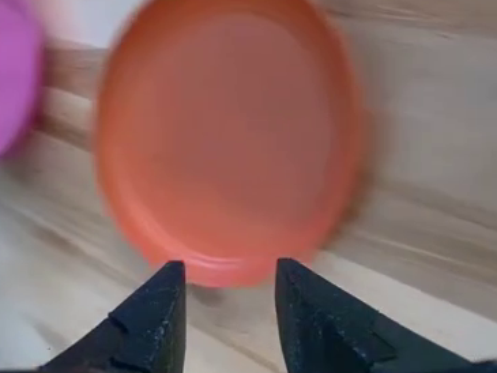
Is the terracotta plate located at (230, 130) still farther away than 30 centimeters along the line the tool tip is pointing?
No.
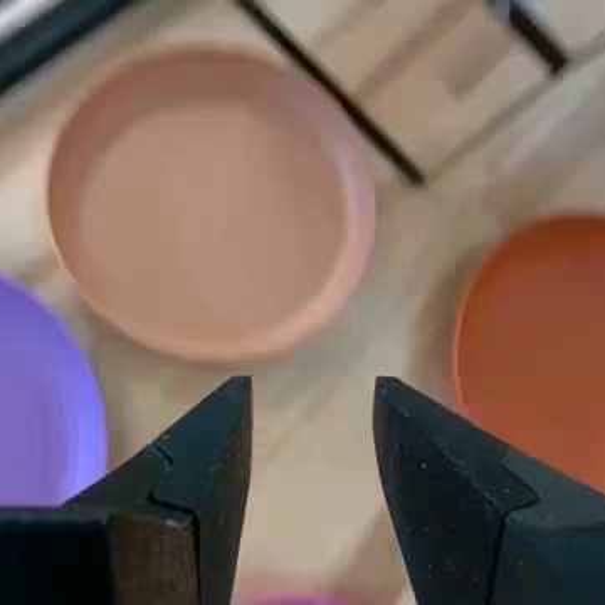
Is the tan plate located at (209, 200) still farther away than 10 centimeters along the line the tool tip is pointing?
Yes.
